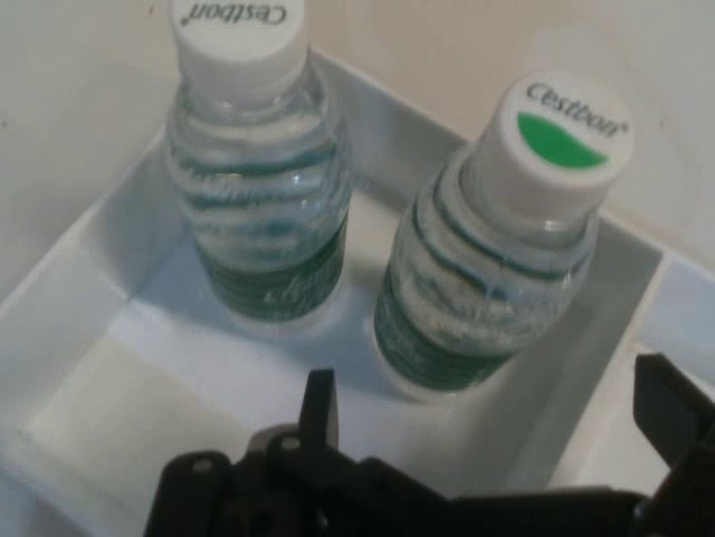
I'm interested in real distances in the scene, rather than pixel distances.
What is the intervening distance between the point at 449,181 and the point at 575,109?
42 mm

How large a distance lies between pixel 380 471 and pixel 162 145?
20.3cm

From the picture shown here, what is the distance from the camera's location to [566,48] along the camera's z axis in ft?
1.353

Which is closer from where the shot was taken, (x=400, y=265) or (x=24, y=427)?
(x=400, y=265)

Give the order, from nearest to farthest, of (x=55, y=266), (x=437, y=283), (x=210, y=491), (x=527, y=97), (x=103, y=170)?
(x=210, y=491), (x=527, y=97), (x=437, y=283), (x=55, y=266), (x=103, y=170)

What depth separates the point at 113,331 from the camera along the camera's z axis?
324mm

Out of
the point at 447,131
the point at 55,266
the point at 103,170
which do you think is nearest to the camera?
the point at 55,266

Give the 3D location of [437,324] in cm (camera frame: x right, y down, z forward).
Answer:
(2.6, 1.9, 22.1)

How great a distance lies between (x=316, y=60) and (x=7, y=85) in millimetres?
193

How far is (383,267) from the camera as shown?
348 millimetres

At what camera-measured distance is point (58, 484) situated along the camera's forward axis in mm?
278

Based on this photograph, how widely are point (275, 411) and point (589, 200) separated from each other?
0.202 metres

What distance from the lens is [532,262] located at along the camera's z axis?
0.182 meters

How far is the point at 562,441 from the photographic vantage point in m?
0.256

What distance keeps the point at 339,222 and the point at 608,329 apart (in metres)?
0.128

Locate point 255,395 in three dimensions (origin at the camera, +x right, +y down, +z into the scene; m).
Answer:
(-0.049, 0.060, 0.318)

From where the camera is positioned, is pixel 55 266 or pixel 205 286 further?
pixel 205 286

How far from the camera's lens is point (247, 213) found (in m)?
0.214

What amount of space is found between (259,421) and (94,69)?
22.0 centimetres

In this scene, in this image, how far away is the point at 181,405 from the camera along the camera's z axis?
12.38 inches

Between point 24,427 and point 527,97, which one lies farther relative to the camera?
point 24,427

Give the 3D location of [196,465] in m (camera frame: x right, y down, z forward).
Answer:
(-0.029, 0.035, 0.120)

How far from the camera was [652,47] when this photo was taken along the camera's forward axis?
0.417 m
